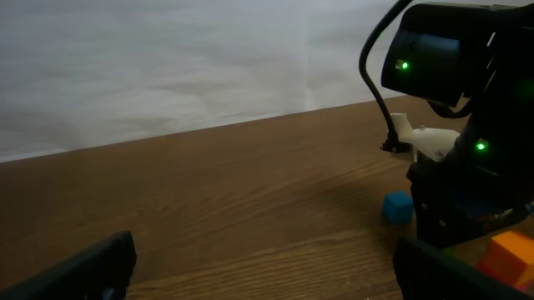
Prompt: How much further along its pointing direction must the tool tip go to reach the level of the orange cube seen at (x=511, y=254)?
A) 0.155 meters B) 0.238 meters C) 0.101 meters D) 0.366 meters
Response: C

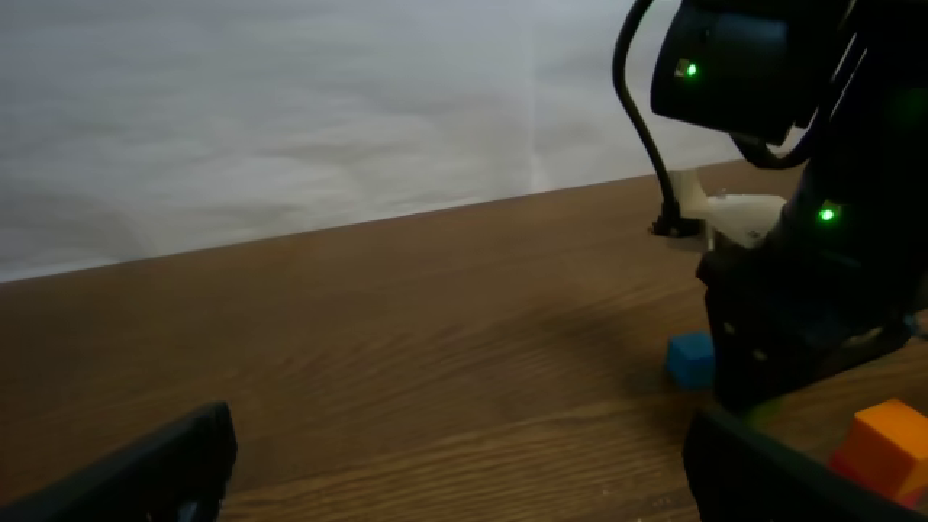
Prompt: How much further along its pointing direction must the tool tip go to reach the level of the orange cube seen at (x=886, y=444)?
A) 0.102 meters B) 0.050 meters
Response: A

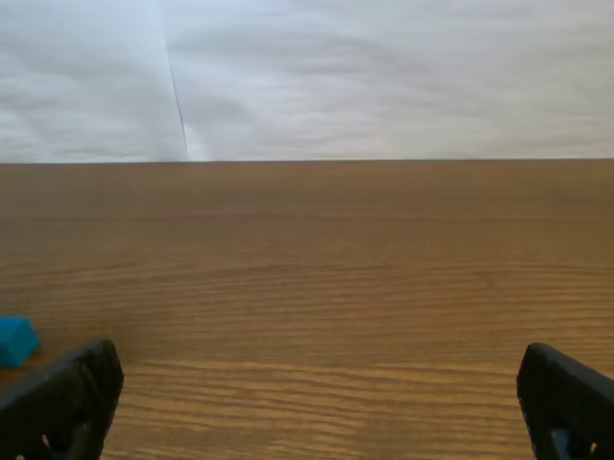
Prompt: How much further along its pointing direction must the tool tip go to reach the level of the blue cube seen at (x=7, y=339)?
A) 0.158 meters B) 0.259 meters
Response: A

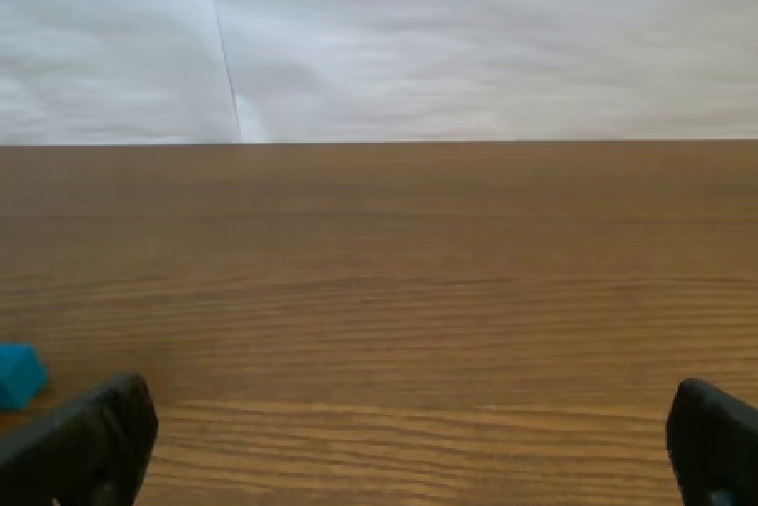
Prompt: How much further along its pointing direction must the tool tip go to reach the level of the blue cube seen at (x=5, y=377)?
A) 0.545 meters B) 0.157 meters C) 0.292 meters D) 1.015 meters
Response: B

